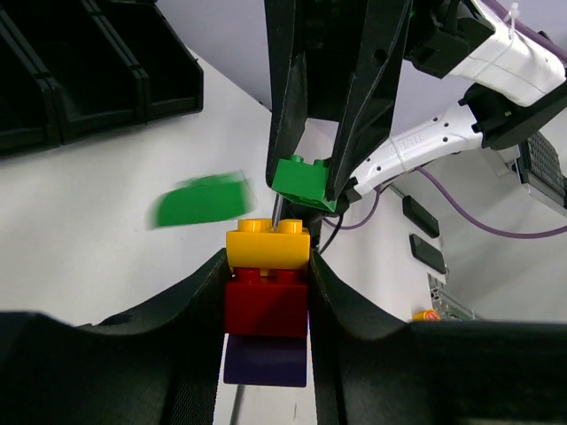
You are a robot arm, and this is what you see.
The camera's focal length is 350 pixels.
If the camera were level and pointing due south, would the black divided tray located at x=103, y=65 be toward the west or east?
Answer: east
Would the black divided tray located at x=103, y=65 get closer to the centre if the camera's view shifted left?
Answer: yes
